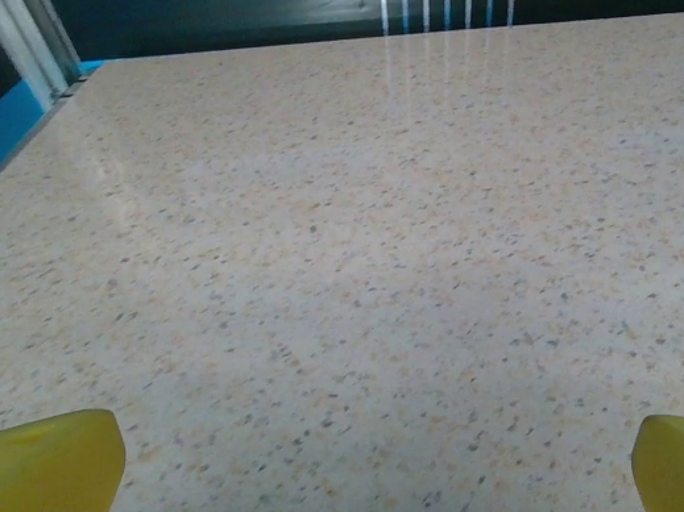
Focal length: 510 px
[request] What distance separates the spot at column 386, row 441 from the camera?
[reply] ~182 mm.
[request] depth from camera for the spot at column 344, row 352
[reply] ~212 mm.
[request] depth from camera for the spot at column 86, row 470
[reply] ~91 mm.
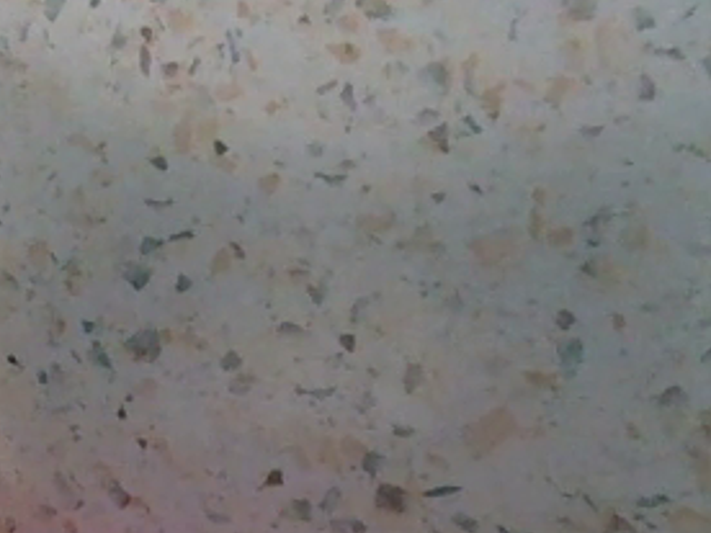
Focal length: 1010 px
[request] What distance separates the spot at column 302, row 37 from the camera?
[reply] ~98 mm.
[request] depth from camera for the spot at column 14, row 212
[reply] ~103 mm.
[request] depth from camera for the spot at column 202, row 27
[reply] ~99 mm.
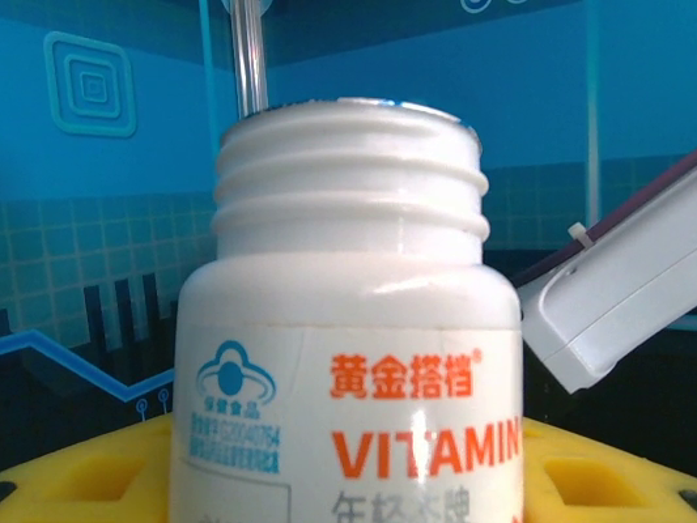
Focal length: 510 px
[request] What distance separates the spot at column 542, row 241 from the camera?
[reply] ~670 mm.
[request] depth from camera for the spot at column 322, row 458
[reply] ~51 mm.
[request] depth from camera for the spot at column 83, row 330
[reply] ~598 mm.
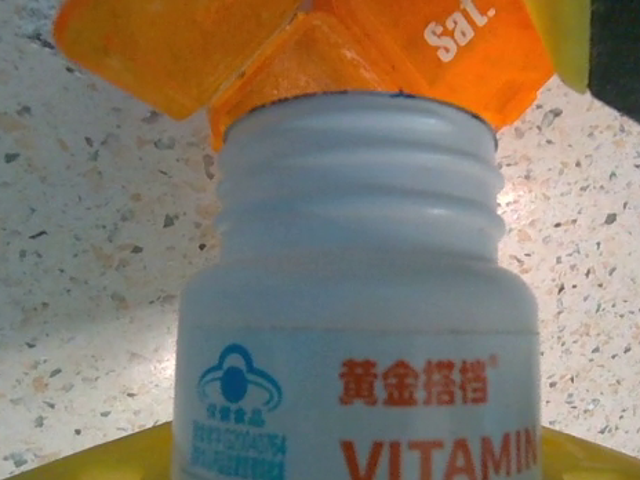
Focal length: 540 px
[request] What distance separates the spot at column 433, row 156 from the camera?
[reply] ~64 mm.
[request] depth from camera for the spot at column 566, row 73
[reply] ~68 mm.
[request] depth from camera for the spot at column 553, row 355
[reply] ~152 mm.
